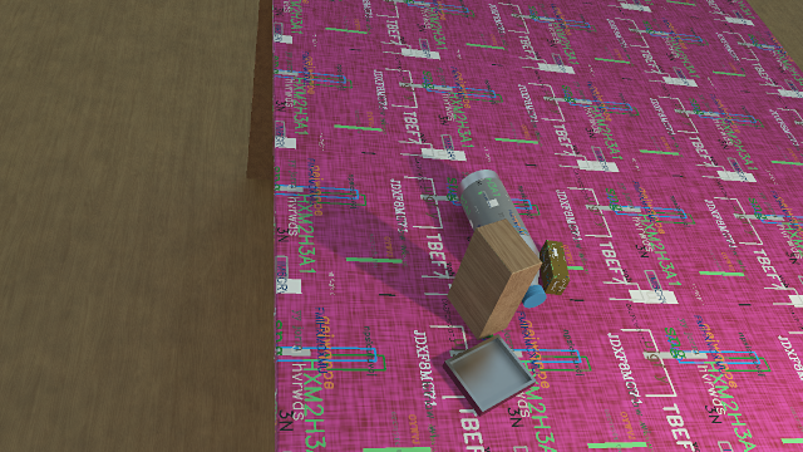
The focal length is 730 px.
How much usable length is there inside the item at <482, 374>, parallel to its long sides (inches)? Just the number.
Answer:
3
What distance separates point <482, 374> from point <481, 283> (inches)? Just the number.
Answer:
4
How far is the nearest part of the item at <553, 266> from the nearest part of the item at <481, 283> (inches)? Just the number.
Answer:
3
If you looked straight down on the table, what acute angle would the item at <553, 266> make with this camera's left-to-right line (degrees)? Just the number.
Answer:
90
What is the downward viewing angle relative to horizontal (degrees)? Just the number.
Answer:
46
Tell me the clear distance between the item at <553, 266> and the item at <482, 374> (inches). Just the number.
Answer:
4
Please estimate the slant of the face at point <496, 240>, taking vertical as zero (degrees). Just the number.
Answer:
89
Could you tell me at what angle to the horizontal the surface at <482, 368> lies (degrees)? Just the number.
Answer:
0
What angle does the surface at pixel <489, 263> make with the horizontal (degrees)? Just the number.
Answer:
90
